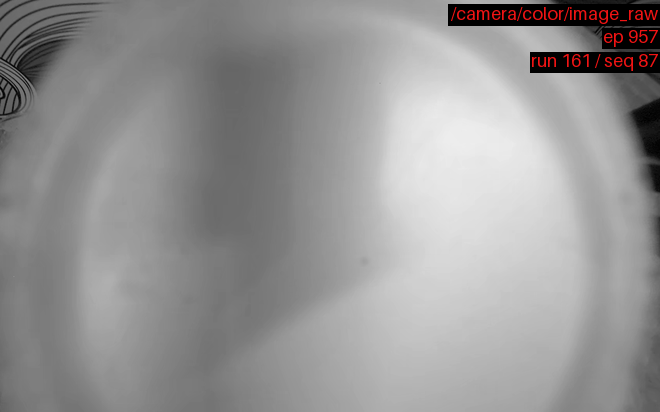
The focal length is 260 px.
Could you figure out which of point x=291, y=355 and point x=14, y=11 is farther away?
point x=14, y=11
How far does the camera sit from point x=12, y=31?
390 mm
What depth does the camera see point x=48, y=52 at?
428 mm
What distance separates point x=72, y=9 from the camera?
406 mm
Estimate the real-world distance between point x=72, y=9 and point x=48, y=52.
90 mm
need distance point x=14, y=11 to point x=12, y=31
31 mm
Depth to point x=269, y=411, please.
85 mm
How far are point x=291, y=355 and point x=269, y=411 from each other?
19 mm
